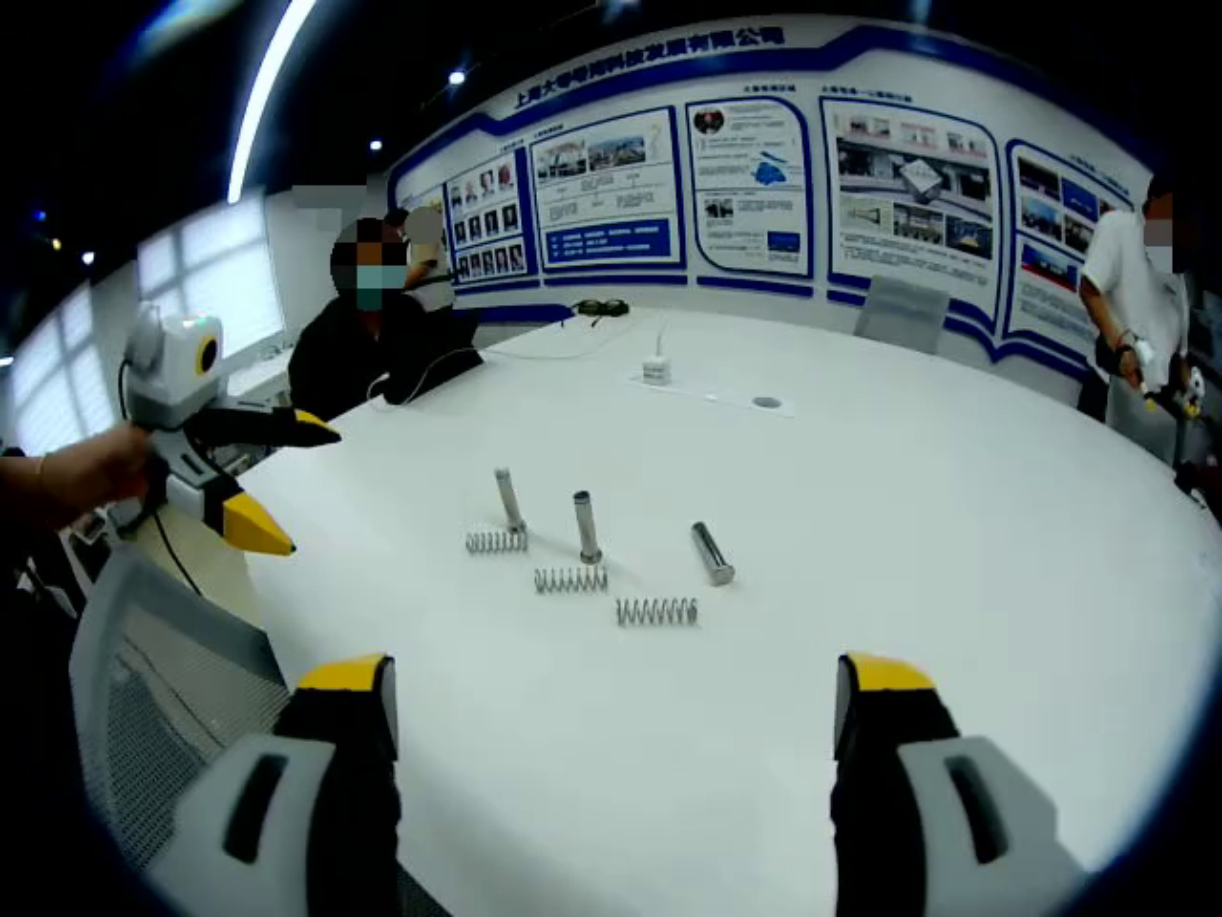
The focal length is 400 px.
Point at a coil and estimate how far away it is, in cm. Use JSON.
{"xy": [482, 543], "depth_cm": 32.0}
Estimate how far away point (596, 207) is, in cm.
225.0
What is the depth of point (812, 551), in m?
0.28
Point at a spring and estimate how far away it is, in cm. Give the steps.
Pixel: (663, 612)
Opposite edges: (615, 612), (695, 612)
Span in pixels = 695 − 615 = 80 px
Real span ≈ 5.2 cm
Distance from the camera = focal length × real span ÷ span in pixels = 400 × 5.2 ÷ 80 = 26.0 cm
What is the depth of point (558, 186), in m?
2.29
